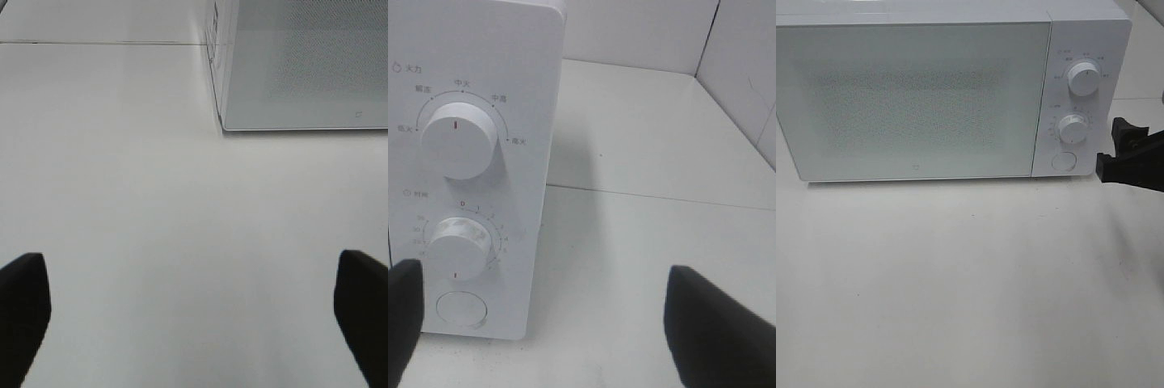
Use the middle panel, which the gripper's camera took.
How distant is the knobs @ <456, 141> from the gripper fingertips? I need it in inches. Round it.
4

